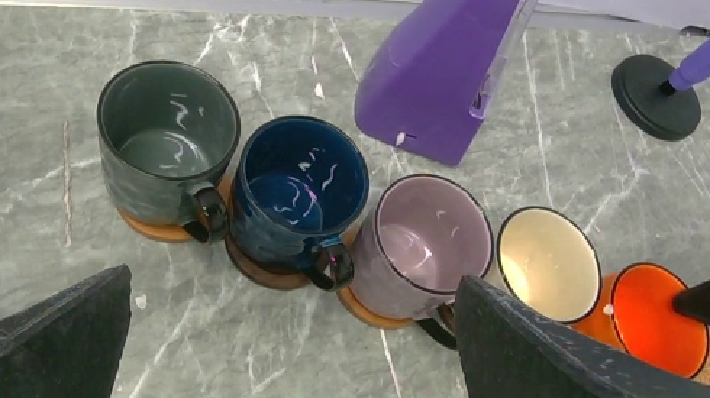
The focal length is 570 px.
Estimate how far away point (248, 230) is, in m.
0.40
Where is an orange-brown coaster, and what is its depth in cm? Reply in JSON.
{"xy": [165, 235], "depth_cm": 42.3}
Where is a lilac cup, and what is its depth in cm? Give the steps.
Location: (426, 235)
Edges: (362, 304), (470, 197)
Span in pixels = √((470 − 362)² + (304 − 197)²) = 152 px
True span ≈ 11.3 cm
Distance = focal length × true span / span in pixels = 570 × 11.3 / 152 = 42.4 cm
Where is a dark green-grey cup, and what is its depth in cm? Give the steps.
Location: (168, 126)
Edges: (155, 225), (175, 62)
Span in pixels = √((175 − 155)² + (225 − 62)²) = 164 px
True span ≈ 11.5 cm
Distance = focal length × true span / span in pixels = 570 × 11.5 / 164 = 40.0 cm
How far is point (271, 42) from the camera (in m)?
0.54
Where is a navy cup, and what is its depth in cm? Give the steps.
Location: (302, 185)
Edges: (285, 272), (313, 117)
Span in pixels = √((313 − 285)² + (272 − 117)²) = 158 px
True span ≈ 11.7 cm
Distance = focal length × true span / span in pixels = 570 × 11.7 / 158 = 42.2 cm
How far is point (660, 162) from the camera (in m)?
0.63
